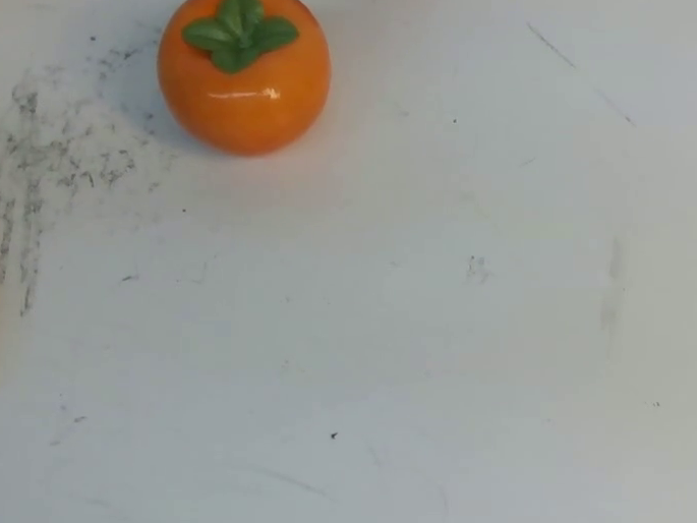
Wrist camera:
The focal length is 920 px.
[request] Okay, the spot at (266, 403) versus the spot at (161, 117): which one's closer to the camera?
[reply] spot at (266, 403)
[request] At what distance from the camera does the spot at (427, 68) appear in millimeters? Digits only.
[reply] 515
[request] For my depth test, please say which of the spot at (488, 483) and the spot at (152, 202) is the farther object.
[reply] spot at (152, 202)
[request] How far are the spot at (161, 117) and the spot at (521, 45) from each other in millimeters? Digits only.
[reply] 202
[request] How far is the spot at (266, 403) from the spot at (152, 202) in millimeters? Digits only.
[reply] 127
